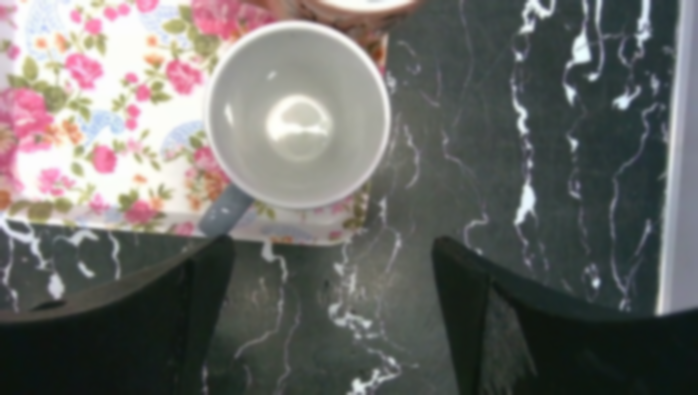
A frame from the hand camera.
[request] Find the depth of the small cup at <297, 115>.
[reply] around 20.4 cm
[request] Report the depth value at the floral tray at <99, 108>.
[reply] around 20.2 cm
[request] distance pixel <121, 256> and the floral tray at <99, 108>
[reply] around 8.8 cm
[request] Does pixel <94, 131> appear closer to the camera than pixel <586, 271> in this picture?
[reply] yes
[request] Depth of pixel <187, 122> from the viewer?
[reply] around 20.8 cm
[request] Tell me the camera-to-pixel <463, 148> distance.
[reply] around 23.6 cm
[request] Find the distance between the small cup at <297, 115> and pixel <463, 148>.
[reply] around 11.0 cm
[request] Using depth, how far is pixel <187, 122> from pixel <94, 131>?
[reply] around 5.2 cm
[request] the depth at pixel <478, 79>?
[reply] around 23.2 cm
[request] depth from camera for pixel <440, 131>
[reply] around 23.3 cm
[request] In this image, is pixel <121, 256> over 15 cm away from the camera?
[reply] yes
